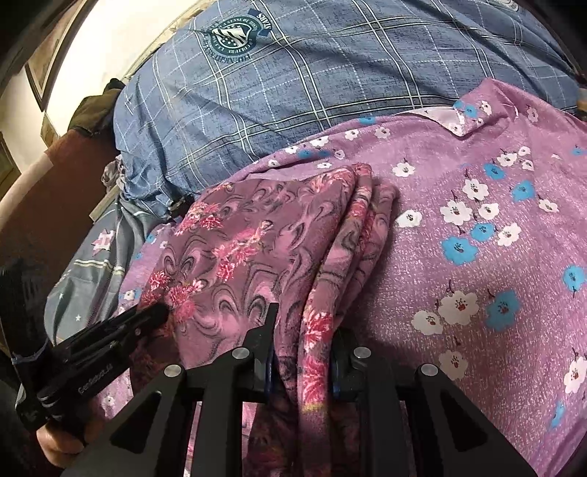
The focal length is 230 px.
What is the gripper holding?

A maroon floral cloth

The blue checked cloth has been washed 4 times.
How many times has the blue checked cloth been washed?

4 times

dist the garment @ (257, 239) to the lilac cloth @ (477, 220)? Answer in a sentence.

In the real scene, the garment @ (257, 239) and the lilac cloth @ (477, 220) are separated by 16.4 centimetres, point to point.

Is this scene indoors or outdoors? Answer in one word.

Indoors

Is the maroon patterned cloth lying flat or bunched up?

The maroon patterned cloth is bunched up.

